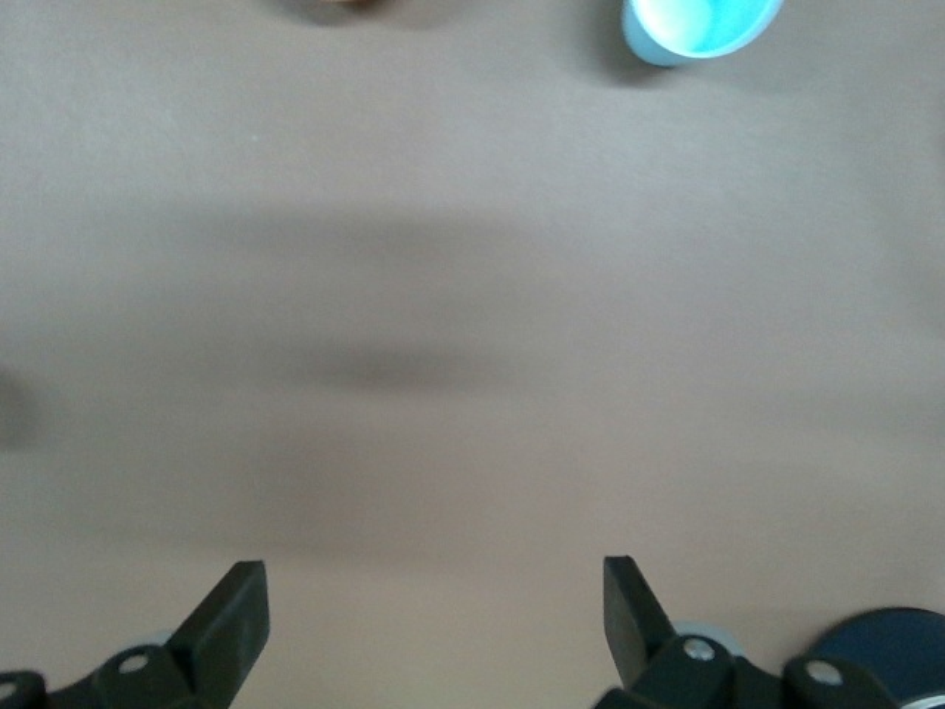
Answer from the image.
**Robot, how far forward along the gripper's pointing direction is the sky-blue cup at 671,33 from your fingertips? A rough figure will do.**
Roughly 21 centimetres ahead of the tips.

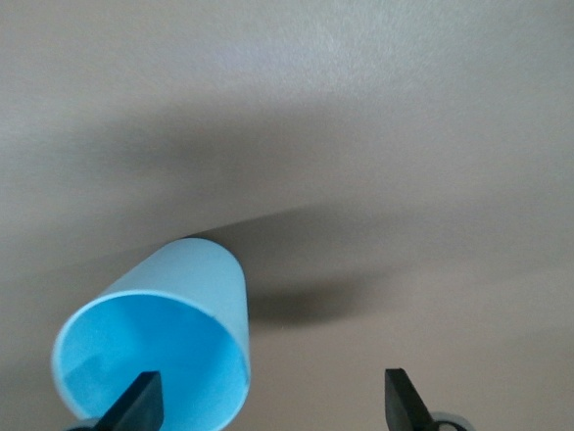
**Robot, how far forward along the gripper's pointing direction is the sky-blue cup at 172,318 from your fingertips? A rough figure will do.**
Roughly 6 centimetres ahead of the tips.

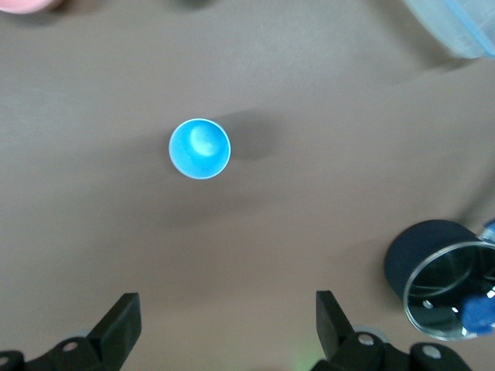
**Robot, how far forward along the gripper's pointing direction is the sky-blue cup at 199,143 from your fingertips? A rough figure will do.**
Roughly 29 centimetres ahead of the tips.

